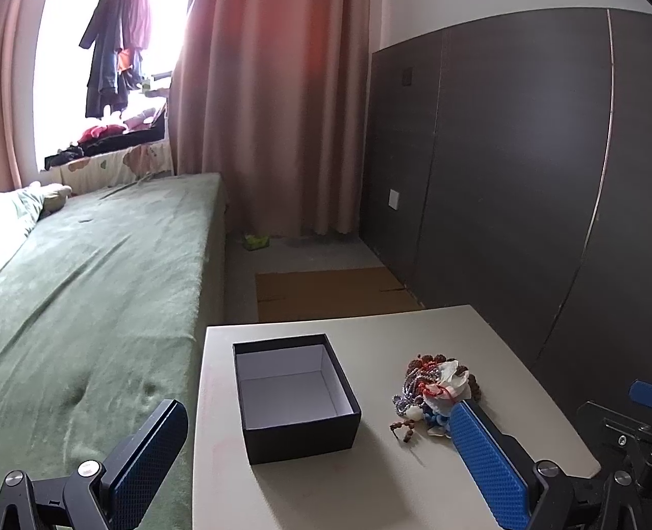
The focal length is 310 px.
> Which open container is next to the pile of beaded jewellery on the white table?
A black box with a pale interior is next to the beaded jewellery.
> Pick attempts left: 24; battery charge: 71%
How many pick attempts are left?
There are 24 pick attempts left.
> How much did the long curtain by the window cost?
The photo can't show what the curtain cost.
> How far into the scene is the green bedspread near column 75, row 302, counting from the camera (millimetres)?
461 millimeters
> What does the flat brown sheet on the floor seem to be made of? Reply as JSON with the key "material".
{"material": "cardboard"}
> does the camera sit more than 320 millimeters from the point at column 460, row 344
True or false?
true
